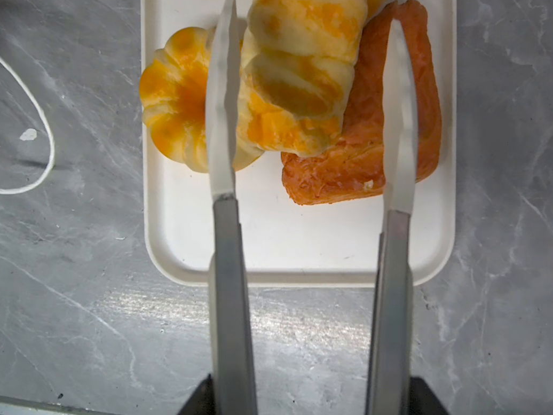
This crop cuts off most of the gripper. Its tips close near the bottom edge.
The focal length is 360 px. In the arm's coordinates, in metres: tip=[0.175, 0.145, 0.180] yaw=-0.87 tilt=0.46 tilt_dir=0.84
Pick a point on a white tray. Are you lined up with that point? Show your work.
White tray: pixel (301, 242)
Where the gripper would land: (322, 262)
Error right in the image ≈ -0.015 m
Error up in the image ≈ 0.014 m
Image right, in the arm's axes = (cos(yaw), sin(yaw)) = (cos(-0.87), sin(-0.87)) = (0.645, -0.764)
Image up, in the arm's axes = (-sin(yaw), cos(yaw)) = (0.764, 0.645)
Move = error right × image right + error up × image up = -0.015 × (0.645, -0.764) + 0.014 × (0.764, 0.645) = (0.001, 0.020) m
New position = tip + move = (0.175, 0.145) + (0.001, 0.020) = (0.176, 0.165) m
Distance to move = √(0.001² + 0.020²) = 0.02002 m
Lined up (within 0.02 m)? 0.02002 ≥ 0.02, so no
